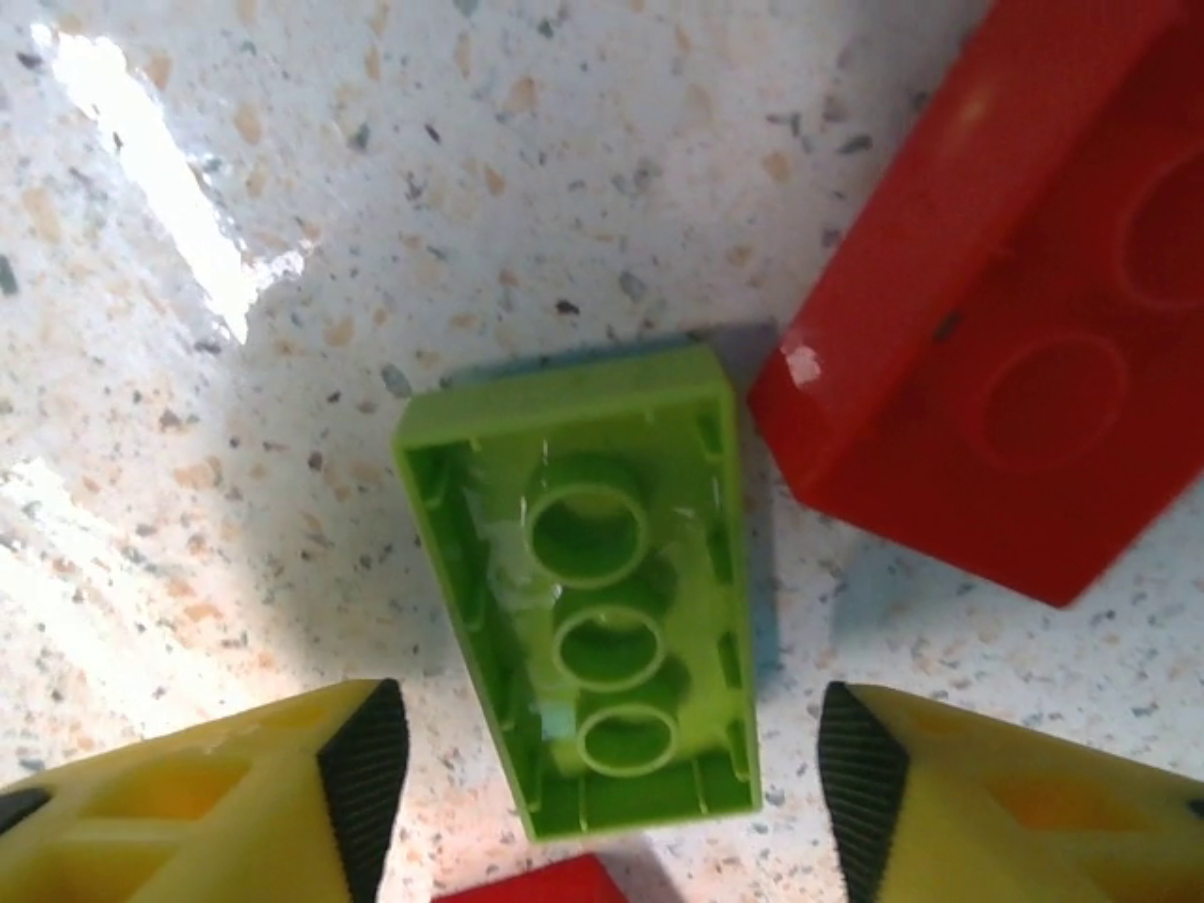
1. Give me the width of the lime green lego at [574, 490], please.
1.2 in or so.
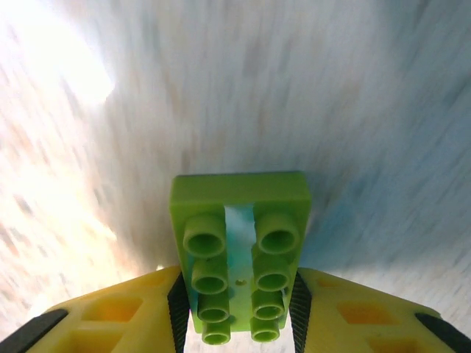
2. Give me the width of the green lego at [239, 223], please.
1.2 in or so.
